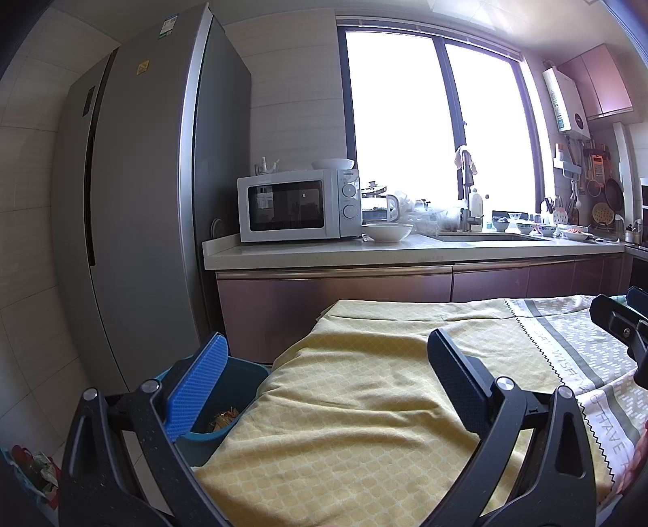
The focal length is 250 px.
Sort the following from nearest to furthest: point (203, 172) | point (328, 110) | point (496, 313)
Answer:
point (496, 313) < point (203, 172) < point (328, 110)

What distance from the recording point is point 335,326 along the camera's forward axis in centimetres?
39.8

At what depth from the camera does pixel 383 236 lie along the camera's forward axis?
813mm

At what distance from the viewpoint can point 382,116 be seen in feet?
4.006

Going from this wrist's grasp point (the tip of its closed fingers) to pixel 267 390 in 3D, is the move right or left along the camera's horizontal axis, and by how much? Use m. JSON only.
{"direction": "left", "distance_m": 0.067}

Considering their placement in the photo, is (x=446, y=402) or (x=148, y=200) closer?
(x=446, y=402)

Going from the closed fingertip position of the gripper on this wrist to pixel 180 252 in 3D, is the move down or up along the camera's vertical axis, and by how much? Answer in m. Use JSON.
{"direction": "up", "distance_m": 0.063}

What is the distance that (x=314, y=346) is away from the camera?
34.4 centimetres

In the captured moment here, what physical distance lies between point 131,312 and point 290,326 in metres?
0.559

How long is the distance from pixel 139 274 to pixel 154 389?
76.3cm

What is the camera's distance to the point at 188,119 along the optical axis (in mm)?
564

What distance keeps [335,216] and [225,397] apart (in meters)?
0.644

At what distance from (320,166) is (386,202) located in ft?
1.262

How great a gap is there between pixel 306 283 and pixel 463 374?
631 mm

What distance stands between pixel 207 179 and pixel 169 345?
0.560 meters

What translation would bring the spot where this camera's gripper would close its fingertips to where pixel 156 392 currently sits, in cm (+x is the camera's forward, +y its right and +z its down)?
(-7.1, -5.6, 0.8)

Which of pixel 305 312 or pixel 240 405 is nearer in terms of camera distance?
pixel 240 405

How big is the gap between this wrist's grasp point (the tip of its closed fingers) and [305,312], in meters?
0.596

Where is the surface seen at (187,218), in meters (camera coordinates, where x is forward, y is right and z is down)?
(0.623, -0.394, -0.125)

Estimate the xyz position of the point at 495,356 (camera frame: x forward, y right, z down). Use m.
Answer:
(0.268, 0.232, 0.130)

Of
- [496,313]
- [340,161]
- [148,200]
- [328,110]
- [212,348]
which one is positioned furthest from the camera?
[328,110]

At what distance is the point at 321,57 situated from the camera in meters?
1.046

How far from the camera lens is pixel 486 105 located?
115.5 centimetres

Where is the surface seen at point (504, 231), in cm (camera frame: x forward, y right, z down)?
(112.6, 99.3, -17.2)

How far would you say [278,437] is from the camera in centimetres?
17.8

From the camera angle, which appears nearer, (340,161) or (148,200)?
(148,200)

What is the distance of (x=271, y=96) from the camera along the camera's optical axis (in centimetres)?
109.3
